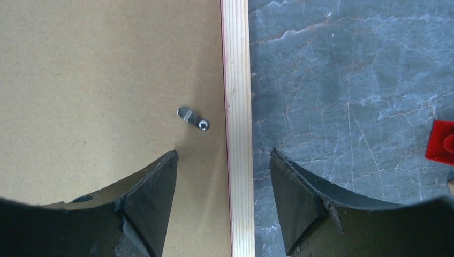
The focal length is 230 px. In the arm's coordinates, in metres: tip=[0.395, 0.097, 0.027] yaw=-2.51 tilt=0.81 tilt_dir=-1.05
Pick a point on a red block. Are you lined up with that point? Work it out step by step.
Red block: pixel (440, 149)
Where the gripper would land, going straight down: (221, 151)
Offset right in the image ~ 0.167 m
Offset up in the image ~ -0.001 m
Image right, in the arm's axes = (cos(yaw), sin(yaw)) = (cos(-2.51), sin(-2.51)) = (-0.807, -0.590)
Image up, in the arm's axes = (-sin(yaw), cos(yaw)) = (0.590, -0.807)
Move = offset right * image right + offset up * image up = 0.167 * (-0.807, -0.590) + (-0.001) * (0.590, -0.807) = (-0.135, -0.098) m
Goal = tip + move = (0.395, 0.097) + (-0.135, -0.098) = (0.260, -0.001) m
Distance to move = sqrt((-0.135)**2 + (-0.098)**2) = 0.167 m
Lined up (within 0.02 m)? 0.167 >= 0.02, so no
